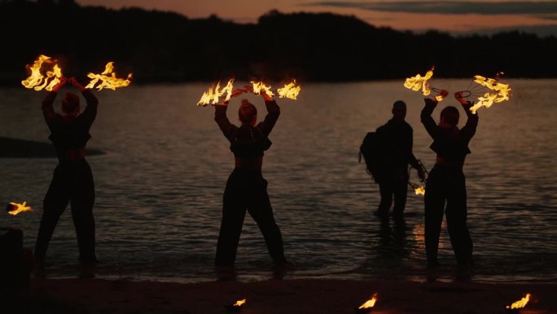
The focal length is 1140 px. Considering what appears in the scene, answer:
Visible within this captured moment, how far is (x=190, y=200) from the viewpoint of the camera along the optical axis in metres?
20.7

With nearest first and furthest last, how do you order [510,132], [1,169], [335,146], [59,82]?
1. [59,82]
2. [1,169]
3. [335,146]
4. [510,132]

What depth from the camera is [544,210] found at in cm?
1909

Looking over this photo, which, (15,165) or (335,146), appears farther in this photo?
(335,146)

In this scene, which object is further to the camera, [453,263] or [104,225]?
[104,225]

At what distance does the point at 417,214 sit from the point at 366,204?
1.67m

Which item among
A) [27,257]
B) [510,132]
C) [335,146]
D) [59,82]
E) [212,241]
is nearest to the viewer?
[27,257]

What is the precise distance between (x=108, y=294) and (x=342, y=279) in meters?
2.94

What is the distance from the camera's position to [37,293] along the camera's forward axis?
9828mm

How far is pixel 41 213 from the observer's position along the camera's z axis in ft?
58.9

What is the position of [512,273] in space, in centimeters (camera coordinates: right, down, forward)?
(260, 129, 1260)

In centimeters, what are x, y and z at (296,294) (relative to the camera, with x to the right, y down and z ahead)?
(16, 126, 1048)

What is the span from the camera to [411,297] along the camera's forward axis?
10.4 meters

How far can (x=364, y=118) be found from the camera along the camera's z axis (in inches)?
2753

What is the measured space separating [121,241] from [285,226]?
9.53 ft

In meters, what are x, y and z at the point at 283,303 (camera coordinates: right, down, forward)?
(0.05, 1.29, 9.97)

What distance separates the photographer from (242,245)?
48.6 ft

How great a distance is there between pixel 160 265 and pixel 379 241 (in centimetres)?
352

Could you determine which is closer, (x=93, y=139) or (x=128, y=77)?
(x=128, y=77)

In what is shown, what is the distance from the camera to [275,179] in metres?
25.9

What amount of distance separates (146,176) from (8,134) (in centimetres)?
2152

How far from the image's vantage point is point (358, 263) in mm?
13484

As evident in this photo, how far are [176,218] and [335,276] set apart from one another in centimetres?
575
